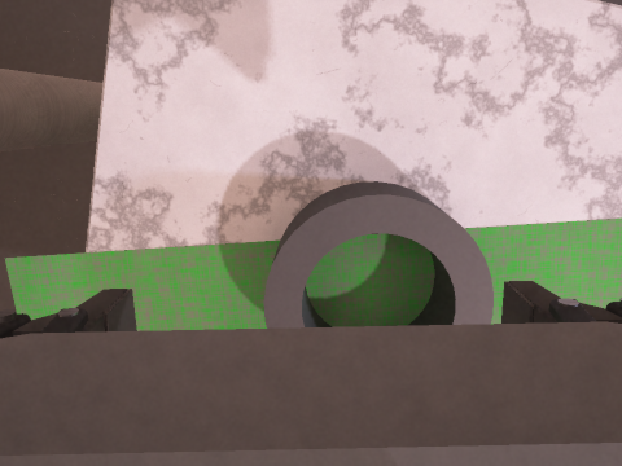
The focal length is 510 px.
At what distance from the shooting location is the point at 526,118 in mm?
273

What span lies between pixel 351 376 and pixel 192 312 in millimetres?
257

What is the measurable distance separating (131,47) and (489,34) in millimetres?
189

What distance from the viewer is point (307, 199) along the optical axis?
0.286 metres

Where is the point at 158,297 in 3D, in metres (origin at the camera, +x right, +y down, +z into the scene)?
(-0.090, 0.038, 0.301)

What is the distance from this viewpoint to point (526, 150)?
0.277 meters

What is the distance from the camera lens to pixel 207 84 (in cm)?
27.3

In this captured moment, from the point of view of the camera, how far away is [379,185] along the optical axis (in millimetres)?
265

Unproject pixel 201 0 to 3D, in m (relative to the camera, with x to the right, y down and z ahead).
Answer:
(-0.057, -0.121, 0.263)

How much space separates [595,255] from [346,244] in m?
0.144

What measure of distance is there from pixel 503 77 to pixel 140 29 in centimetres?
19.4

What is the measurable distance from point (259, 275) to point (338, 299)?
0.049 meters

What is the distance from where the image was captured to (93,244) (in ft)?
0.966

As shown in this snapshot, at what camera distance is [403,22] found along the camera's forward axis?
0.863 feet

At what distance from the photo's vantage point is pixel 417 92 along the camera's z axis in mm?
271

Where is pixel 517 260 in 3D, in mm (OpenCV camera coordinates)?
(120, 16, 291)

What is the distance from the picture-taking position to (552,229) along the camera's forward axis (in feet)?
0.939
